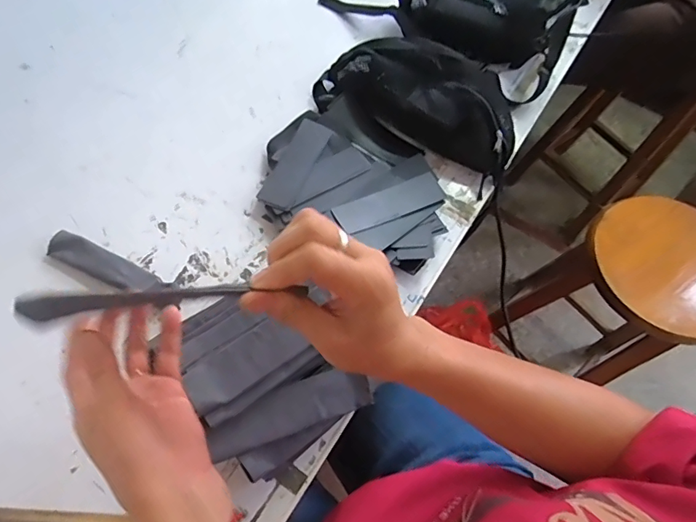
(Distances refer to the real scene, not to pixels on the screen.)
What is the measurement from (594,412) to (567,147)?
164.5 centimetres

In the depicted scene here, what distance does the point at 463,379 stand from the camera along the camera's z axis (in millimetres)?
351

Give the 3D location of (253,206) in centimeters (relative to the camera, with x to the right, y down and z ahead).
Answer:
(-12.6, -7.2, 61.7)

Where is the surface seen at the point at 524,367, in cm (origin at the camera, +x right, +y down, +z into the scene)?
(13.3, 8.1, 38.5)

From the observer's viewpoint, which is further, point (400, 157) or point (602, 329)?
point (602, 329)

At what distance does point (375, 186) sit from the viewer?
0.658 m

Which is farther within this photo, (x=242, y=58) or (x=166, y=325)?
(x=242, y=58)

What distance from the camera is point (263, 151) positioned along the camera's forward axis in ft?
2.162

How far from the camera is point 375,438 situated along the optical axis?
60.1 centimetres

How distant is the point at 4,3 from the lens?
72.7cm

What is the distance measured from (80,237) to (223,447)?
31.4cm

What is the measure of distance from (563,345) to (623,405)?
119.7 centimetres

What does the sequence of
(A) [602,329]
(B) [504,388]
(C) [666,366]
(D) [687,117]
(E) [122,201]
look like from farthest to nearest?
1. (C) [666,366]
2. (A) [602,329]
3. (D) [687,117]
4. (E) [122,201]
5. (B) [504,388]

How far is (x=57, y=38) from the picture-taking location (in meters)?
0.698

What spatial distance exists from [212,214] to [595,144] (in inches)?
59.24

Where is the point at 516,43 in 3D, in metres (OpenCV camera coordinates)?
(0.260, -0.343, 0.772)

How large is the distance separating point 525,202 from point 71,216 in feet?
5.043

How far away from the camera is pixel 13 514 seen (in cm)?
43.5

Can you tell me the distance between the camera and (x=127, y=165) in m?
0.623

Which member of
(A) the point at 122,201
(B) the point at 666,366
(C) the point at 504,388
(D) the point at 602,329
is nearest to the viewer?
(C) the point at 504,388

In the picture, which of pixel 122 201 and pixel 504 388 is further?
pixel 122 201

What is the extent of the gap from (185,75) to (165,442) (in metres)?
0.581

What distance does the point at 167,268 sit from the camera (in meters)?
0.571
